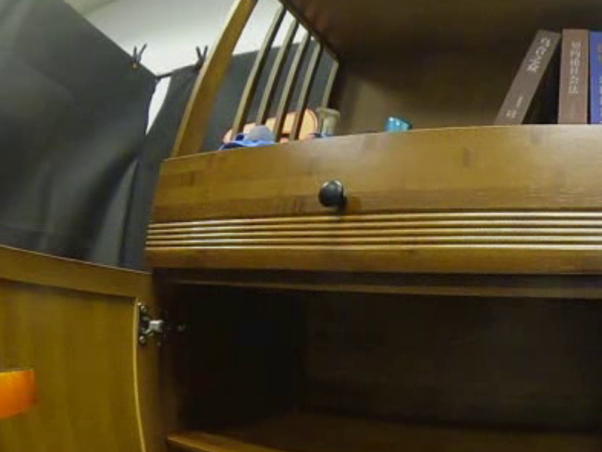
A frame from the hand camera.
The camera's distance to point column 558, row 175 comes out to 37.4cm.
The estimated distance from point column 302, row 399 to point column 501, row 201 is 66.9cm.
Depth comparison of point column 400, row 259 and point column 535, row 345: the farther is point column 535, row 345.
In this image, the depth of point column 501, row 201 is roughly 39.3cm.
Subtracting the depth of point column 429, row 400 from that of point column 302, row 399 gives 12.7cm.
In this image, the depth of point column 357, row 420 is roughly 76.4cm.
